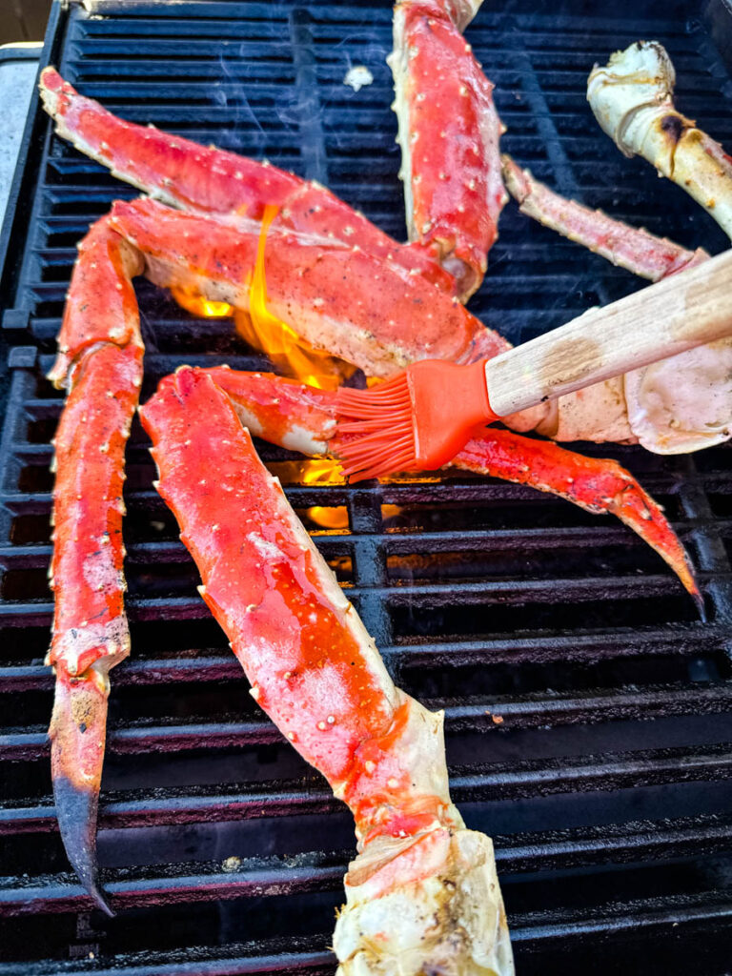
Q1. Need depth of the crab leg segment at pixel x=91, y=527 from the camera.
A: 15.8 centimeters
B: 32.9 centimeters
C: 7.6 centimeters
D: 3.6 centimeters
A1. B

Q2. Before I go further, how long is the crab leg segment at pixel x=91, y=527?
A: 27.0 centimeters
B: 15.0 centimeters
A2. A

